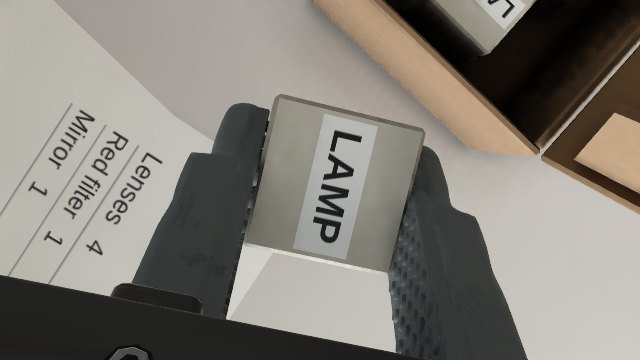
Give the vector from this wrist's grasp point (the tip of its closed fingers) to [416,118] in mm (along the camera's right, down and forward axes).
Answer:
(45, -24, 128)

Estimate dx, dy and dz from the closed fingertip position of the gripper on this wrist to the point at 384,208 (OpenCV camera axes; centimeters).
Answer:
(1.2, 1.2, -2.6)

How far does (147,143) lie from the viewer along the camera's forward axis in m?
0.270

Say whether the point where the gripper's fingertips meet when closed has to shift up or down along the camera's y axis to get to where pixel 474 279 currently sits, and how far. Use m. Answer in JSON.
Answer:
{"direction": "down", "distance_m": 0.024}

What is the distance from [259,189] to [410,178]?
0.109ft

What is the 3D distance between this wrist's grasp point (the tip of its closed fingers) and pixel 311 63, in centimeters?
13.1

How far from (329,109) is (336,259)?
3.3cm

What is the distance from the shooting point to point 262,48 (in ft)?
0.889

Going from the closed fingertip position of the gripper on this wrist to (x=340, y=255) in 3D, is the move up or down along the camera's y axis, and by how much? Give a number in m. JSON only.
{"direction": "down", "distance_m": 0.023}

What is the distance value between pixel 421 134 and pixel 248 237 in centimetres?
4.4

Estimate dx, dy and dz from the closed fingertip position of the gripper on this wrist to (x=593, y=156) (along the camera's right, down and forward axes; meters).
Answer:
(0.087, -0.001, 0.034)

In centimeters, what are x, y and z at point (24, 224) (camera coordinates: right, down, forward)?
(-13.9, 2.1, 26.8)

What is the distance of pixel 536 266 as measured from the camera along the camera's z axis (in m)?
0.294

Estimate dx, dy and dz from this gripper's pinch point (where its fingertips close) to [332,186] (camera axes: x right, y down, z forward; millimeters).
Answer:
(1, 8, -28)

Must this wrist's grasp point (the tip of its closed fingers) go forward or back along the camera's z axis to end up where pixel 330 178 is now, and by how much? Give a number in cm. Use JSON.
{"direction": "back", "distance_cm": 2.9}

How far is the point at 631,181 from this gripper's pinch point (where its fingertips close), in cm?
10.1

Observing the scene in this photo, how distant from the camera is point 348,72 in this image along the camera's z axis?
0.276 m

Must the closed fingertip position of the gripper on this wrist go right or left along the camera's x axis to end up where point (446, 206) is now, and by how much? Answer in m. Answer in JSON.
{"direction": "right", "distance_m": 0.026}

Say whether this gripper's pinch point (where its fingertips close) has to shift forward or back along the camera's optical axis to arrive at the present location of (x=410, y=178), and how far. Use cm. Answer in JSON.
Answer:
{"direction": "back", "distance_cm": 2.7}

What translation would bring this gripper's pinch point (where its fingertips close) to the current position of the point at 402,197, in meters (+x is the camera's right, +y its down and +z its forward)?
(0.016, 0.010, -0.026)
